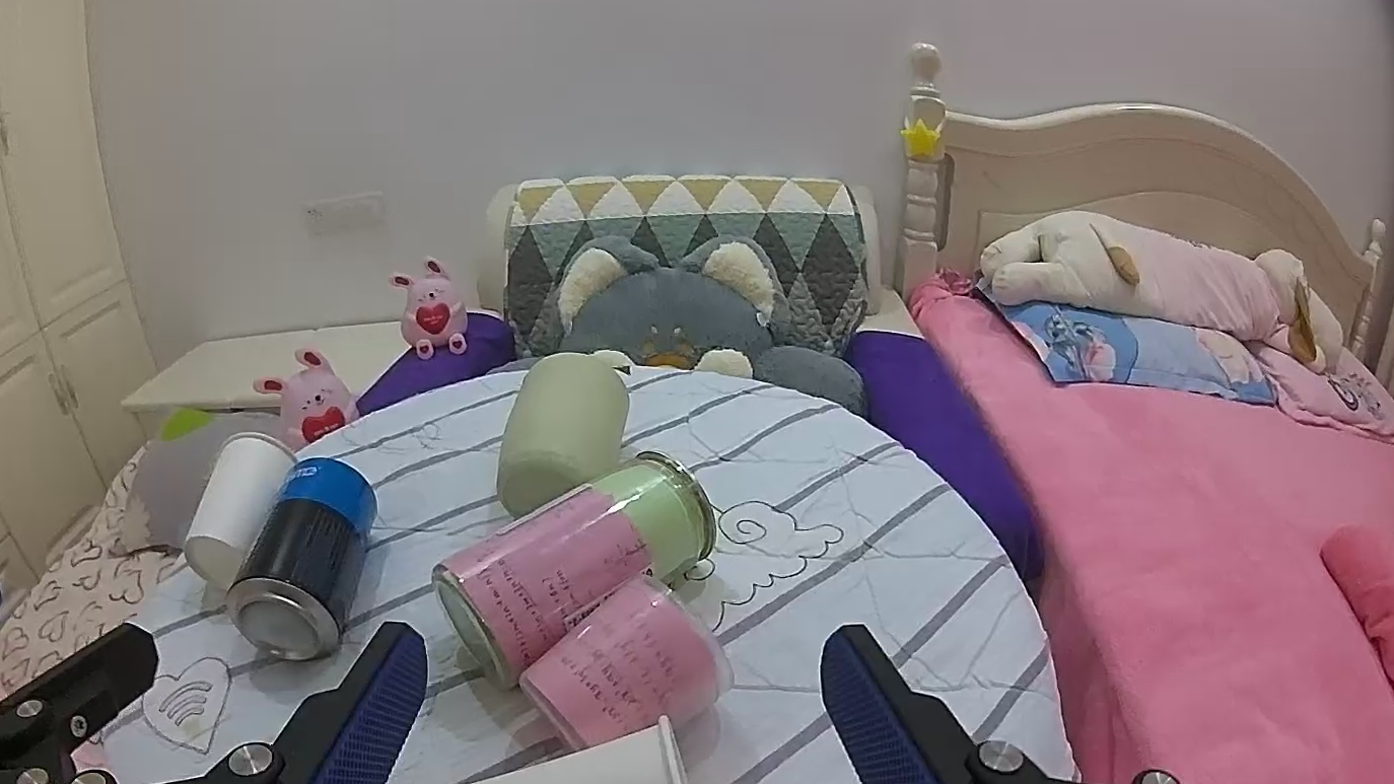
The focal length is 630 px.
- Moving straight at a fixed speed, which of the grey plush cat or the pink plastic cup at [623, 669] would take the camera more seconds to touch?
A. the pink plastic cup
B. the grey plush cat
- B. the grey plush cat
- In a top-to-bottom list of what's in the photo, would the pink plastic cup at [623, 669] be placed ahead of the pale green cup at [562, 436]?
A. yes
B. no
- B. no
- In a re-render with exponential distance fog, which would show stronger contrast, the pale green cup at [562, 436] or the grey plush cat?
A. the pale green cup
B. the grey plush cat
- A. the pale green cup
